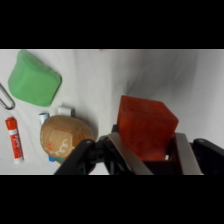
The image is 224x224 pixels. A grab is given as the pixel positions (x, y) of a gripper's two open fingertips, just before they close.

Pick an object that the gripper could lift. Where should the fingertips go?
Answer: [[7, 140], [27, 141]]

